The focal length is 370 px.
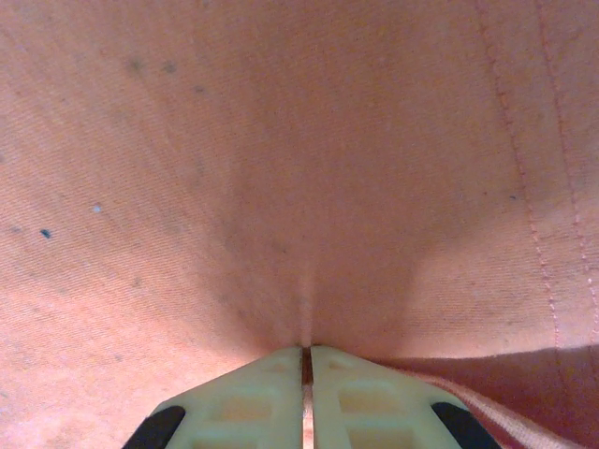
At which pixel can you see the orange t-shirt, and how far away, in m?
[281,140], 0.065 m

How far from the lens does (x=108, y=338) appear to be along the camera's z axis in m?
0.097

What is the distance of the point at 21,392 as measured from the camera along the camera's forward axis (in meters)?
0.114

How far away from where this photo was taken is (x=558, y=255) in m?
0.074

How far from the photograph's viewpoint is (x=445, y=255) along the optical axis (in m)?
0.075

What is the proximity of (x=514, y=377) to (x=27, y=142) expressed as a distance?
123mm

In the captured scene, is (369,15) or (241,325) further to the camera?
(241,325)

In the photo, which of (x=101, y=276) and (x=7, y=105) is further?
(x=101, y=276)

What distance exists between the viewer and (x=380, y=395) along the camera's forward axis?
0.232 feet

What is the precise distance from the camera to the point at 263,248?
78mm

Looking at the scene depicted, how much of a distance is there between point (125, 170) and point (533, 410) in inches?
4.62

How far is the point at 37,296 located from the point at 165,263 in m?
0.038

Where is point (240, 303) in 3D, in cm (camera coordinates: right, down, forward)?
(-1.5, 1.9, 8.7)

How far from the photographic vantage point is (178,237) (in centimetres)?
7.8

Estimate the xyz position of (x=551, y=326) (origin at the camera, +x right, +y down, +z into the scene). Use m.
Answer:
(0.058, 0.024, 0.084)

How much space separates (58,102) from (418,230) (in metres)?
0.071

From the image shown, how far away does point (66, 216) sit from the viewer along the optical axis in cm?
7.7
